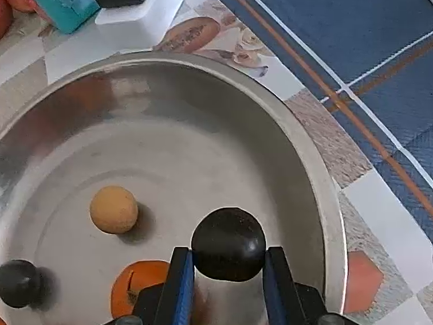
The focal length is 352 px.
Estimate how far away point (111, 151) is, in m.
0.210
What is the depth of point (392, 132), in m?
0.170
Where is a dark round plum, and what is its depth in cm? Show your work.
Location: (229, 245)
Opposite edges: (191, 244), (266, 244)
Size in the image = 266 - 191 = 75 px
Physical size ≈ 2.6 cm
Distance from the camera = focal length · physical size / size in the image = 352 · 2.6 / 75 = 12.2 cm
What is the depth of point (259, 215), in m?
0.168
